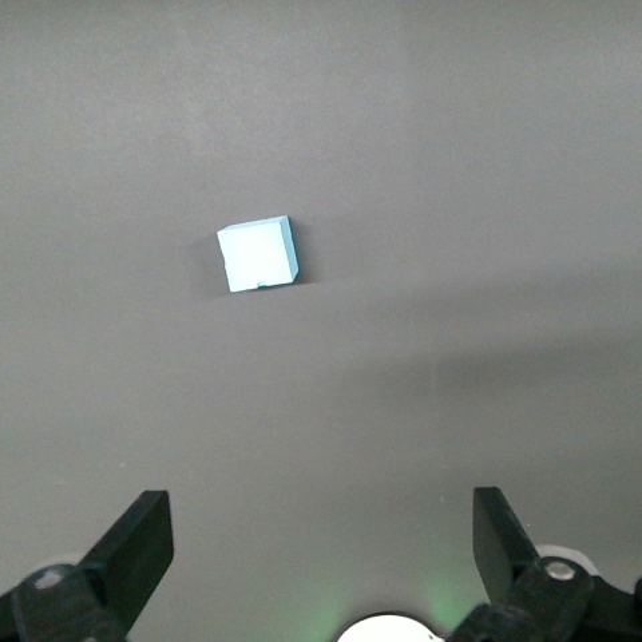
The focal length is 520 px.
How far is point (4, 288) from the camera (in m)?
0.557
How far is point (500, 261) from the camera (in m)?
0.556
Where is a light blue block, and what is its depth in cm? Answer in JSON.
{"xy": [256, 248], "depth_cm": 49.0}
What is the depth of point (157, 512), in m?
0.140
